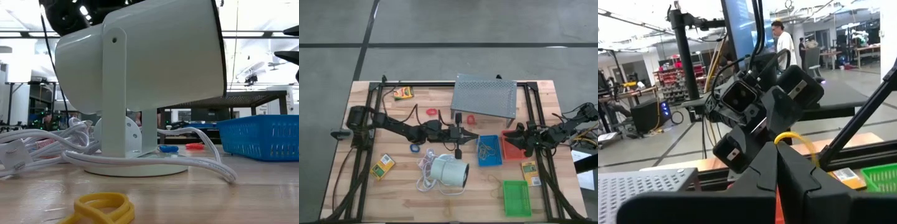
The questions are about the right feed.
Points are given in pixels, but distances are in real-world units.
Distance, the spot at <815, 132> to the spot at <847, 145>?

~2.17 m

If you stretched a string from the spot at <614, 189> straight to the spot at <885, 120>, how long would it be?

~3.04 m

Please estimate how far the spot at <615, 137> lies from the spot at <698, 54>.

~2.44 m

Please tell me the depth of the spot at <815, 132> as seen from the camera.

~2.62 m

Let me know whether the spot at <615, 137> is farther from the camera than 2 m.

yes

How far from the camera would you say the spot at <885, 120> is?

~2.57 m

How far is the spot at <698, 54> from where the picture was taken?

~4.68 m

